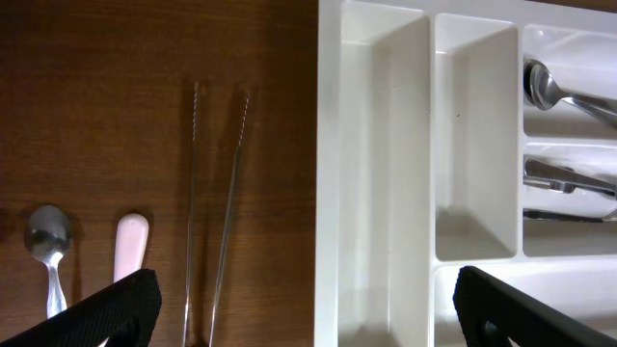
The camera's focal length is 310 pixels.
Is the thin metal utensil @ (238,147) inside 40 centimetres of the manipulator's finger tips? (Y/N)
Y
How much reach is still needed along the approach axis to get level with the spoon @ (48,236) (cm)? Number only.
11.4
How big is the sideways gap from the hand to the spoon @ (48,236), and which way (cm)?
left by 19.2
